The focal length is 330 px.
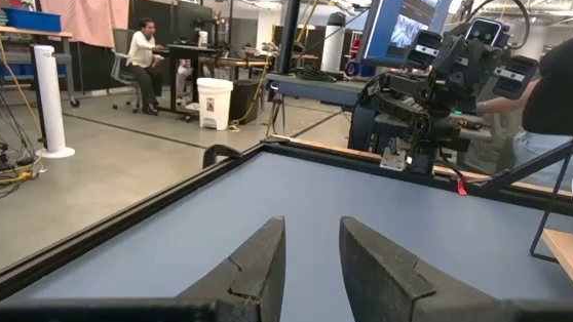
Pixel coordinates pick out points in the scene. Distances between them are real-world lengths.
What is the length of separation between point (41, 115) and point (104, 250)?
3120 mm

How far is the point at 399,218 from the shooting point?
21.41 inches

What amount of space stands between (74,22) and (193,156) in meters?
2.400

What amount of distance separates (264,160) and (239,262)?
2.248 ft

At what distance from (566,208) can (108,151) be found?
3.262 metres

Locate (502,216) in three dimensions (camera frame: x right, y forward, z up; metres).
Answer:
(0.390, 0.596, -0.101)

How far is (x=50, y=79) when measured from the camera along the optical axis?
2.774m

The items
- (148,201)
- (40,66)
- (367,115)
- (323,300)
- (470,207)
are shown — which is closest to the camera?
(323,300)

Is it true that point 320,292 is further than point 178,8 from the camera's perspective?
No

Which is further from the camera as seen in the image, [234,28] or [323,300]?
[234,28]

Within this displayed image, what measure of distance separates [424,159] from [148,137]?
332.3 centimetres

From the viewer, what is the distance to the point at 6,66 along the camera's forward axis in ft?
9.681

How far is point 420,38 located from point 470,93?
0.128 meters

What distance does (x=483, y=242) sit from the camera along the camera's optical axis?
49.7 cm

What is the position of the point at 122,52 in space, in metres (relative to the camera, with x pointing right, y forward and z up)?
(-2.008, 4.074, 1.324)

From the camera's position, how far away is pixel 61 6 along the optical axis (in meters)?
3.800

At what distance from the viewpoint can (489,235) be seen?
1.710ft

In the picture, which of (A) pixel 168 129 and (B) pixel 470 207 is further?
(A) pixel 168 129

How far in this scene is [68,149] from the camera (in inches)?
117.85

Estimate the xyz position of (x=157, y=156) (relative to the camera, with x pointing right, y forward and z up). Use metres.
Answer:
(-1.191, 3.056, 0.040)

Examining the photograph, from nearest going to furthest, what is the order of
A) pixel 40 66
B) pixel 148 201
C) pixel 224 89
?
pixel 148 201 → pixel 40 66 → pixel 224 89

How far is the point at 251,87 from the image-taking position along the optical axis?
4068 mm

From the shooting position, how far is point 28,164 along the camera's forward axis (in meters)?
2.549
